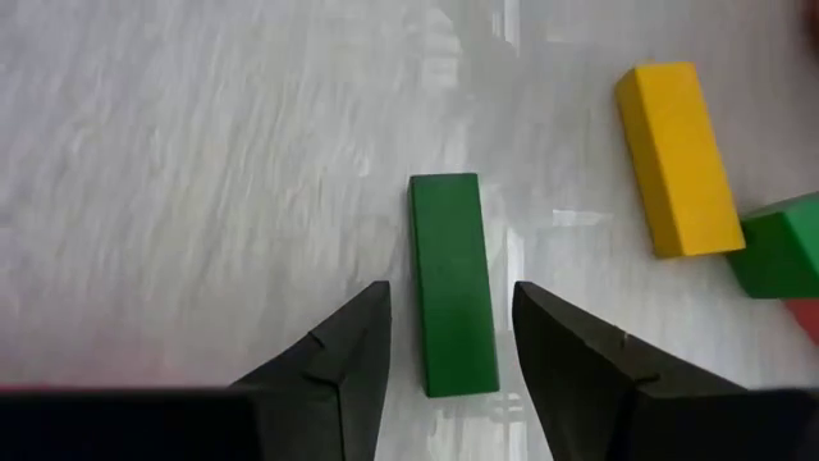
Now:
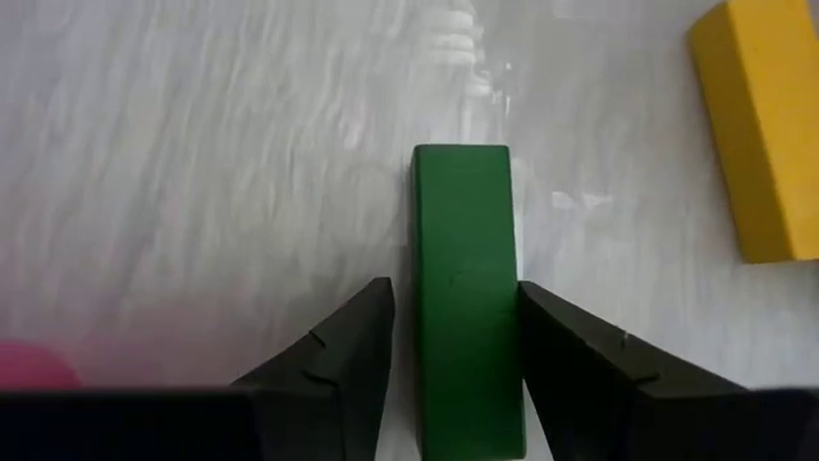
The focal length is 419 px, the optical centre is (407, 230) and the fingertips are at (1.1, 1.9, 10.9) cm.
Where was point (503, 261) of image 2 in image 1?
[473, 257]
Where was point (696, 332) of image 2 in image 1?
[622, 310]
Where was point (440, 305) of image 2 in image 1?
[434, 287]
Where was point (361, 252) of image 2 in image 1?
[372, 254]
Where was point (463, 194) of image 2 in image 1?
[444, 208]
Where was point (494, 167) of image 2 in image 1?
[468, 190]
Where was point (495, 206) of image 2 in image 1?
[467, 217]
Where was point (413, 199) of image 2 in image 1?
[411, 216]
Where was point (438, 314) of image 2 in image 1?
[433, 293]
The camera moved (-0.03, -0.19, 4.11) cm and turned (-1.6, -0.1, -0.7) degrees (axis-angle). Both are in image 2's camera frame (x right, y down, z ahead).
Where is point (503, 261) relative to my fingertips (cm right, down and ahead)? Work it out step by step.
In image 1: (473, 257)
Lens distortion: small
Corrected for the turn = (473, 257) rotated by (1.6, 0.1, 0.7) degrees = (473, 246)
Shift in x = 473 - 503 = -30 px
Pixels from centre = 473 - 407 = 66 px
Depth = (focal length · move right - pixels from centre · move ahead) / shift = (419 · (-0.03) - 66 · 4.11) / (-30) = (-12.57 - 271.26) / (-30) = -283.83 / (-30) = 9.5 cm
Right of the camera = (x - centre x) · depth / focal length = (503 - 407) · 9.5 / 419 = 2.2 cm
Down from the camera = (y - centre y) · depth / focal length = (261 - 230) · 9.5 / 419 = 0.7 cm
From the fingertips = (right, down, depth) - fingertips = (2.2, 0.7, 9.5) - (1.1, 1.9, 10.9) = (1.1, -1.2, -1.4) cm
Would the fingertips close on that exact spot? maybe
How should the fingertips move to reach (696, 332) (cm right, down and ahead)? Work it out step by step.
In image 1: (622, 310)
Lens distortion: small
Corrected for the turn = (622, 310) rotated by (1.6, 0.1, 0.7) degrees = (621, 301)
Shift in x = 621 - 696 = -75 px
Pixels from centre = 621 - 407 = 214 px
Depth = (focal length · move right - pixels from centre · move ahead) / shift = (419 · (-0.03) - 214 · 4.11) / (-75) = (-12.57 - 879.54) / (-75) = -892.11 / (-75) = 11.9 cm
Right of the camera = (x - centre x) · depth / focal length = (696 - 407) · 11.9 / 419 = 8.2 cm
Down from the camera = (y - centre y) · depth / focal length = (332 - 230) · 11.9 / 419 = 2.9 cm
From the fingertips = (right, down, depth) - fingertips = (8.2, 2.9, 11.9) - (1.1, 1.9, 10.9) = (7.1, 1.0, 1.0) cm
Would the fingertips close on that exact spot? no
